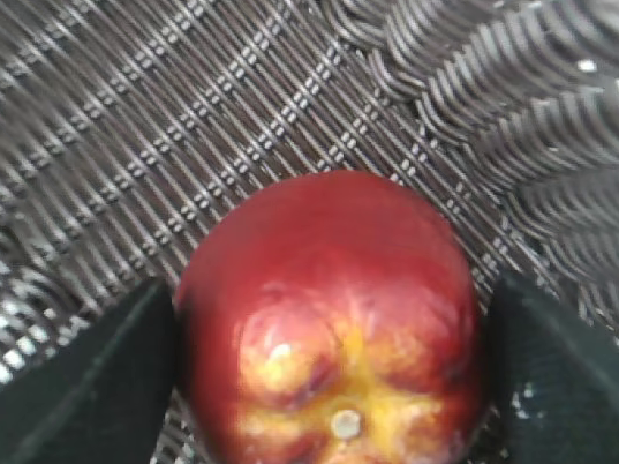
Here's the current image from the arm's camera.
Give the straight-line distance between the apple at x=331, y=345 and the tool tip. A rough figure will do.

3 cm

